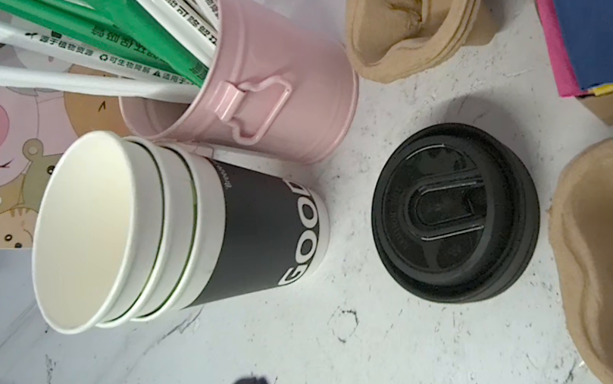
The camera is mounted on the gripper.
How far off is the point at (x=526, y=294) from whoever took this picture?
a: 10.4 cm
b: 26.5 cm
c: 16.6 cm
d: 6.6 cm
Answer: b
What distance is the table at pixel (x=447, y=378) from the camera at?
a: 7.0 cm
b: 29.5 cm
c: 14.4 cm
d: 3.4 cm
Answer: b
Estimate how far the point at (x=373, y=322) lies from the table at pixel (x=447, y=378) in the physical scene.
a: 5.9 cm
b: 11.0 cm
Answer: a
How far does the point at (x=227, y=9) sit from the point at (x=564, y=11)?
a: 17.8 cm
b: 28.5 cm
Answer: a
Depth-wise, which is further back, the point at (x=114, y=118) or the point at (x=564, y=11)?
a: the point at (x=564, y=11)
b: the point at (x=114, y=118)
Answer: b
What depth would a depth sensor at the camera report for the point at (x=279, y=232)?
a: 67.9 cm
b: 32.7 cm
Answer: b
